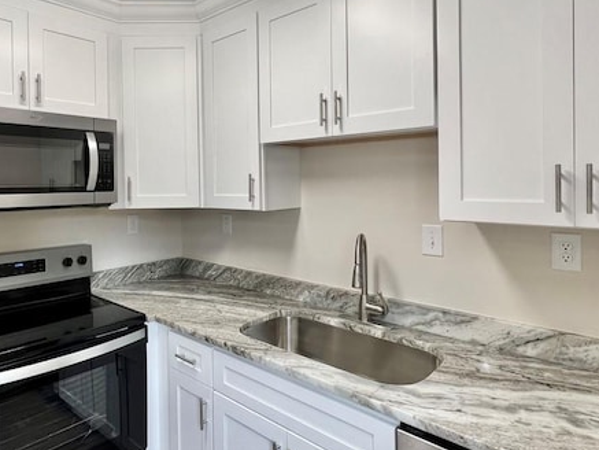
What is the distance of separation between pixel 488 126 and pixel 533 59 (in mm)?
197

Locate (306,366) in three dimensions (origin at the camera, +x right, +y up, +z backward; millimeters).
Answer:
(19, -442, -1354)

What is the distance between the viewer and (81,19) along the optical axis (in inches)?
78.1

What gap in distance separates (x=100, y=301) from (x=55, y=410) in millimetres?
652

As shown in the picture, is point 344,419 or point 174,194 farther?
point 174,194

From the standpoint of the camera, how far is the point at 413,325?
5.81 feet

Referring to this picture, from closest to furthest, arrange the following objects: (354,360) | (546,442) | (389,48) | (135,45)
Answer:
(546,442)
(389,48)
(354,360)
(135,45)

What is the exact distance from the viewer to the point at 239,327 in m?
1.77

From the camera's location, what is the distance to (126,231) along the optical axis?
256 cm

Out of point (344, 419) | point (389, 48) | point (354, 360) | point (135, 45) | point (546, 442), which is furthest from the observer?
point (135, 45)

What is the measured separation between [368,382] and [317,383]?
146 mm

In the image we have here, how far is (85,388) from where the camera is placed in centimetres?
171

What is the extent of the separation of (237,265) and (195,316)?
66cm

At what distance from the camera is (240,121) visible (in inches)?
80.0

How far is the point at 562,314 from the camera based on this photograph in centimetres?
144

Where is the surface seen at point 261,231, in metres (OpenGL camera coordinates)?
(-0.22, -0.03, -2.40)

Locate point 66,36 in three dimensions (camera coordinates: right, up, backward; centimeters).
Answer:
(-106, 85, -192)

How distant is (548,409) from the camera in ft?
3.66

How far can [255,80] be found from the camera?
6.34 feet

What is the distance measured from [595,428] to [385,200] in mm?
1063

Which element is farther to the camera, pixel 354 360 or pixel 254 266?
pixel 254 266

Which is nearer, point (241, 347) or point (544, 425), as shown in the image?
point (544, 425)

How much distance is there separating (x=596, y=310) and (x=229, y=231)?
5.93 ft
